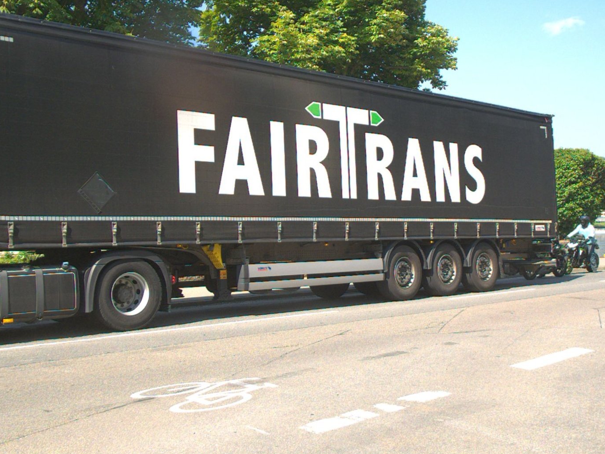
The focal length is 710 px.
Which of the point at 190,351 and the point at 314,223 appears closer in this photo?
the point at 190,351

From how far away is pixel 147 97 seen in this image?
33.9 feet

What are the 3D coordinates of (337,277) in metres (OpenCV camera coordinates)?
(0.76, 1.04, 15.56)

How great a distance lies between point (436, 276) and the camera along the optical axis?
571 inches

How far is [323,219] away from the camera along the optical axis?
492 inches

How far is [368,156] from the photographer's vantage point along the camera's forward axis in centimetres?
1339

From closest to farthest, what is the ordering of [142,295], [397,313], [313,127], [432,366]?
[432,366], [142,295], [397,313], [313,127]

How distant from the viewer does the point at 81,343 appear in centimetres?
894

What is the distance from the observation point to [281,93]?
12013mm

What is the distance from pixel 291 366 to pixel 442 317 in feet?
13.9

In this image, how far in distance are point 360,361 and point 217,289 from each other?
20.2 feet

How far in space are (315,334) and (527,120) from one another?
10072 millimetres

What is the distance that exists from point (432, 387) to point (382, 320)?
162 inches

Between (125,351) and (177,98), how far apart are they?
3.98 m

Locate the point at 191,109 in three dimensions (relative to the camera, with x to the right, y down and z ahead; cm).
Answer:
(-169, -171, 1090)

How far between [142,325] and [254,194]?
278 cm

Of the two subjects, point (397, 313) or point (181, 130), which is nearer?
point (181, 130)

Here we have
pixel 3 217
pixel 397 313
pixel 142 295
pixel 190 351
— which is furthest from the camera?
pixel 397 313

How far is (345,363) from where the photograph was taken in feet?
24.7

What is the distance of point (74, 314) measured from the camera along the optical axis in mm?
10001

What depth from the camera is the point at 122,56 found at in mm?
10171

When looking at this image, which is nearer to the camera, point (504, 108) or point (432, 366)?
point (432, 366)

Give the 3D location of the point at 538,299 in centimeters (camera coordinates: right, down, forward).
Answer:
(440, 129, 1325)
